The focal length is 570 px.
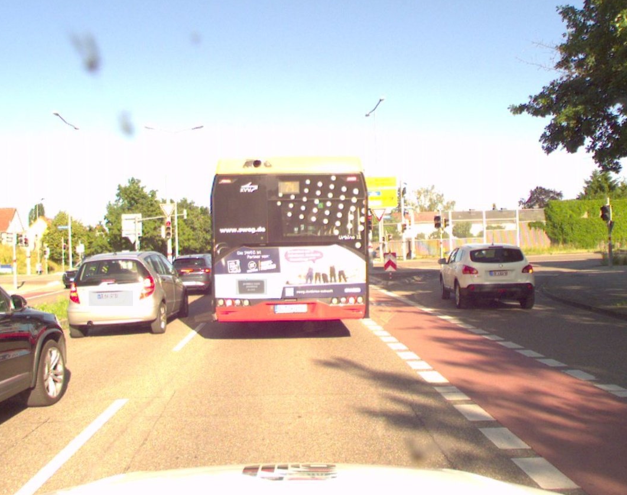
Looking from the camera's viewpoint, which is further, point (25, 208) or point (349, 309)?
point (25, 208)

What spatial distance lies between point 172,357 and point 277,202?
9.25 feet

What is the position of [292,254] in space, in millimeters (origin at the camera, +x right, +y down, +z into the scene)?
(-351, 108, 9392)

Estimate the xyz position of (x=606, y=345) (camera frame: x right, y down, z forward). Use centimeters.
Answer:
(434, 145, 882)

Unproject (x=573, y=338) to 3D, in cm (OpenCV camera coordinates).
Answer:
(419, 146, 955)

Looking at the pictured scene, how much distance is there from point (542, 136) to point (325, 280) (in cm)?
870

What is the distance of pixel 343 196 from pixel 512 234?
61.3m

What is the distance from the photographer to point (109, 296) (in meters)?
10.3

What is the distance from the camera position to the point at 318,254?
9.16 metres

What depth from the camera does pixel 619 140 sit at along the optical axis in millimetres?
15701

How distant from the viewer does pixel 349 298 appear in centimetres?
922

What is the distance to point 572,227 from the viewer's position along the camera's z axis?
6574 centimetres

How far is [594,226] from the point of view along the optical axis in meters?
65.9

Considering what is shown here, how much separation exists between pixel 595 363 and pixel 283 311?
175 inches

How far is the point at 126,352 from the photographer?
8.74m

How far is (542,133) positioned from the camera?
14.9 metres

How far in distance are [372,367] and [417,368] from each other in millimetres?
568

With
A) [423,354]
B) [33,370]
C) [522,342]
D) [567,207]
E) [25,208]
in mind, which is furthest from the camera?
[567,207]

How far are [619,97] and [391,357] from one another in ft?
29.0

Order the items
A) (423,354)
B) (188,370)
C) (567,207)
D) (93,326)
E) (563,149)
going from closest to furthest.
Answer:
(188,370) < (423,354) < (93,326) < (563,149) < (567,207)

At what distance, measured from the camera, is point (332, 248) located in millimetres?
9255

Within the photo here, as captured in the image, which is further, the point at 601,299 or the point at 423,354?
the point at 601,299
